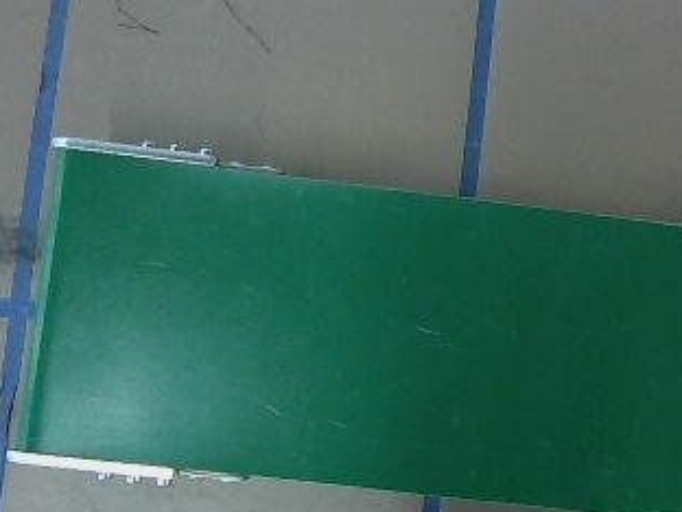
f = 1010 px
How far back from the lens is pixel (x=390, y=377) (cm)?
Depth: 49.7 cm.
What's the as-the-crow-flies distance from pixel (x=416, y=27) to pixel (x=366, y=471) (cm)?
Around 25.9 cm.
Estimate the distance between the camera and pixel (x=503, y=353). In cm, please.
It's 49.7 cm away.
Between pixel (x=27, y=18) and pixel (x=580, y=217), which is nearer the lens?
Should be pixel (x=580, y=217).
Pixel (x=416, y=27) or pixel (x=213, y=270), farther from camera?
The more distant is pixel (x=416, y=27).
In the actual world, pixel (x=390, y=377) is how far from pixel (x=27, y=18) (cm)?
Around 29.6 cm.
Let me check the distance from pixel (x=213, y=270) to pixel (x=503, y=353). In cm, please.
It's about 15.0 cm.
From the camera's point of view, is pixel (x=366, y=471) more than 80 cm away? (yes/no)
No
